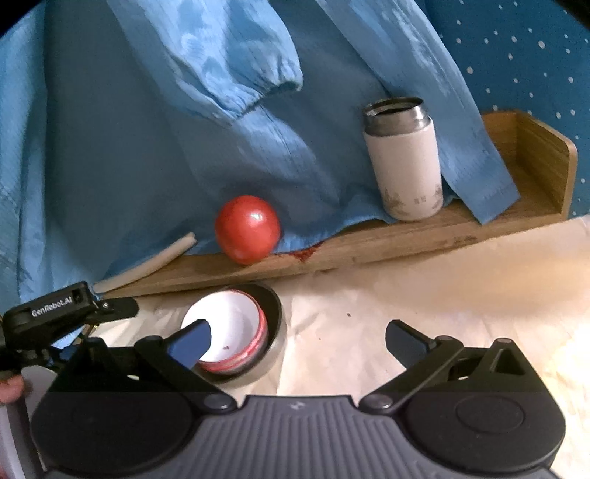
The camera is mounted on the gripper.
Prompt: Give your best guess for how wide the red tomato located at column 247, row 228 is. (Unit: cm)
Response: About 6.9cm

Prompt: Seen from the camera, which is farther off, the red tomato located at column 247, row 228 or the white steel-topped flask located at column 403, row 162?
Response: The red tomato

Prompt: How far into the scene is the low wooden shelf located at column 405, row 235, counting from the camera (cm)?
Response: About 24.5cm

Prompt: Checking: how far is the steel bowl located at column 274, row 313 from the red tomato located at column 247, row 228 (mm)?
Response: About 88mm

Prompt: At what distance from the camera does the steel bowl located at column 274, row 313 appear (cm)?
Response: About 26.5cm

